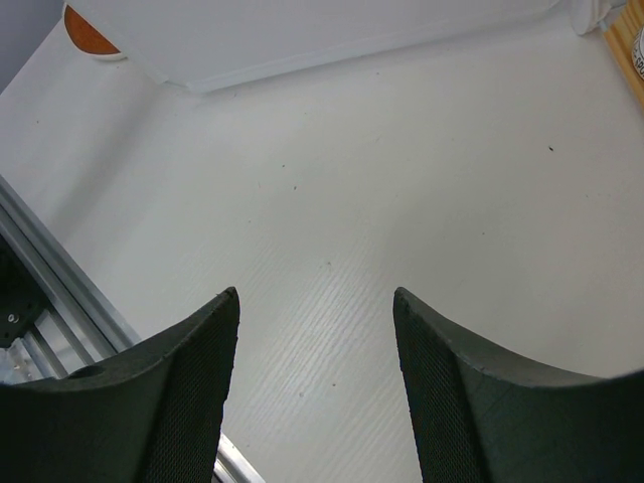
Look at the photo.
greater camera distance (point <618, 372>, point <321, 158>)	point <321, 158>
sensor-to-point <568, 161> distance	12in
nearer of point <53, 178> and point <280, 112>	point <280, 112>
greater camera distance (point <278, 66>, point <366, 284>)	point <278, 66>
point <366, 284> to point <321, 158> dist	5in
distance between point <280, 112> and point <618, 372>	14in
